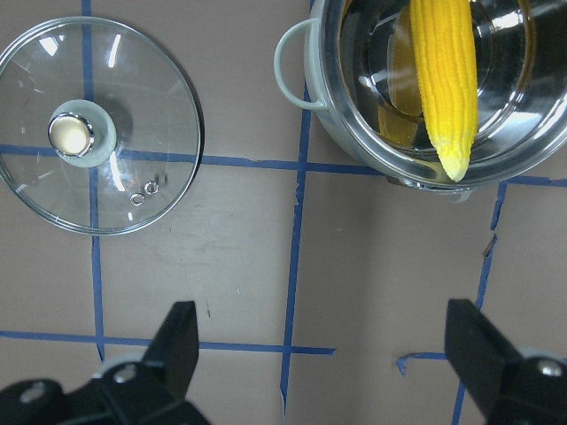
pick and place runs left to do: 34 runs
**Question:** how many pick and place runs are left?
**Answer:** 34 runs

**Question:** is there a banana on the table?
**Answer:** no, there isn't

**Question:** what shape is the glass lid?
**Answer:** round

**Question:** depth of the lid near (98, 124) relative to the corn near (442, 71), how much more
**Answer:** ~8 cm

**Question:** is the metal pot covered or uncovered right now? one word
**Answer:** uncovered

